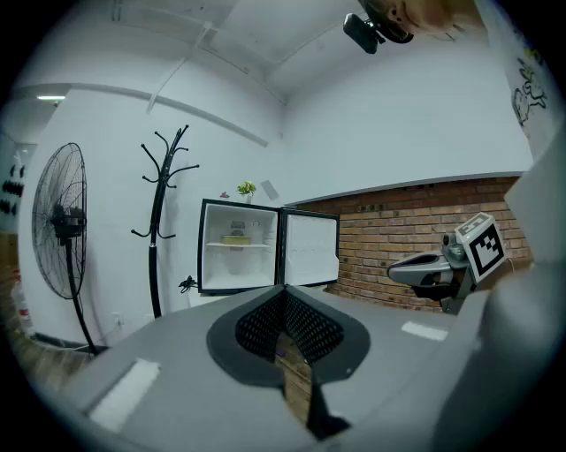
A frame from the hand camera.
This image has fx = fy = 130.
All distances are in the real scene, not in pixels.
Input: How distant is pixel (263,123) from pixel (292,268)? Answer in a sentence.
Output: Taking depth into account, pixel (292,268) and pixel (263,123) are 157.8cm apart.
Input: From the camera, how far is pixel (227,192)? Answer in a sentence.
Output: The camera is separated from pixel (227,192) by 110.5cm.
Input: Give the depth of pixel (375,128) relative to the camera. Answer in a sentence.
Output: From where the picture was taken, pixel (375,128) is about 75.3cm away.
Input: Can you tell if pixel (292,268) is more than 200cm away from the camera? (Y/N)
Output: N.
